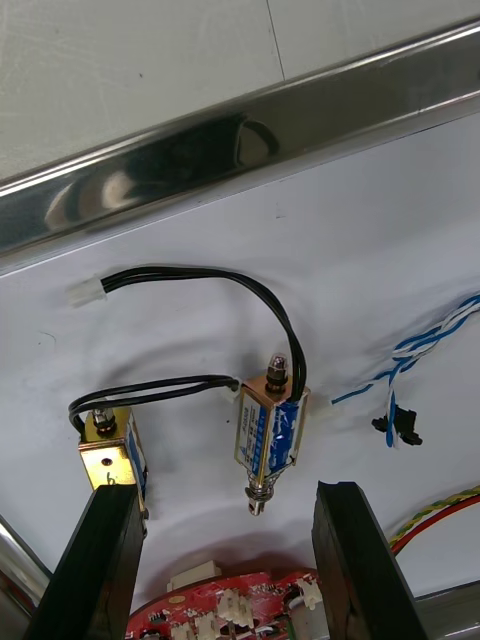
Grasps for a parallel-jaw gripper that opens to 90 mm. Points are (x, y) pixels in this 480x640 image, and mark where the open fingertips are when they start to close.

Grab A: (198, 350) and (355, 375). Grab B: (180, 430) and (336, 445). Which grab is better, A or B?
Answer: B

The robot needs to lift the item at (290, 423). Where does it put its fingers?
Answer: [[198, 421], [325, 432]]

